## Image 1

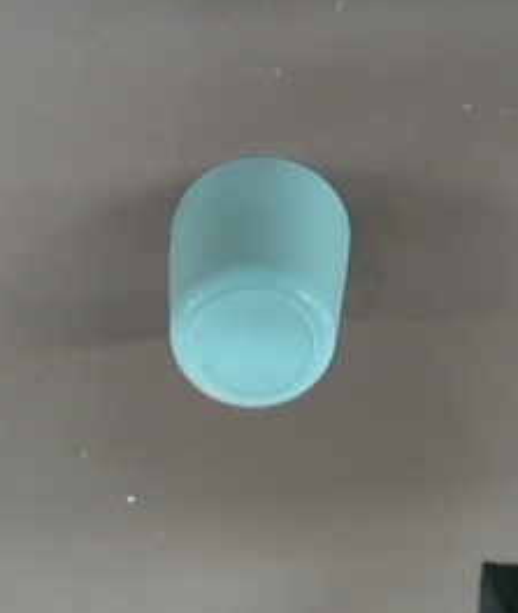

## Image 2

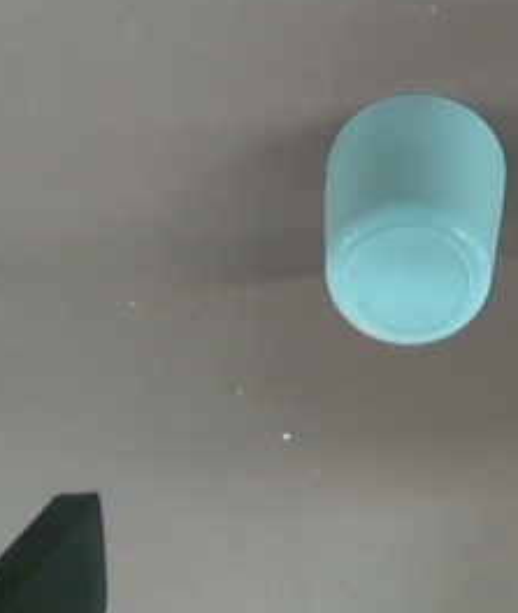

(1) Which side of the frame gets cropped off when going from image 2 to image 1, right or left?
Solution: left
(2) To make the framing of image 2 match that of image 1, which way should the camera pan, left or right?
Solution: right
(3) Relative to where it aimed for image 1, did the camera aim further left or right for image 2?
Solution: left
